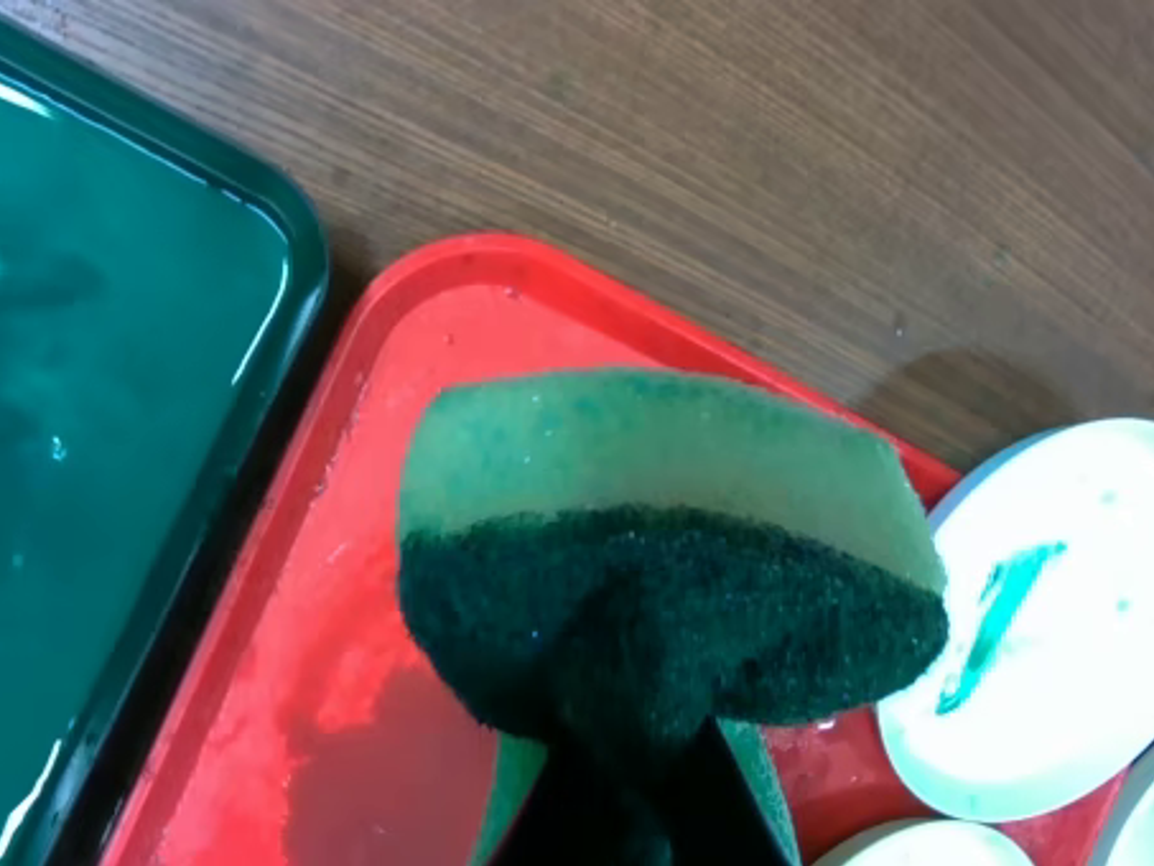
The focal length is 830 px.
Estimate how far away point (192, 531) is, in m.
0.233
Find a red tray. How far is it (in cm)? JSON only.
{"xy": [306, 801], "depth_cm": 26.3}
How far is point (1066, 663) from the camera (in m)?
0.373
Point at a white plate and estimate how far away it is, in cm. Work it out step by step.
Pixel: (1089, 523)
Edge pixels: (1007, 818), (1121, 421)
Apparent size = √((1121 − 1007)² + (818 − 421)²) = 413 px
Actual size ≈ 18.3 cm
Depth = focal length × actual size / apparent size = 830 × 18.3 / 413 = 36.8 cm
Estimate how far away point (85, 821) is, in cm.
23.2
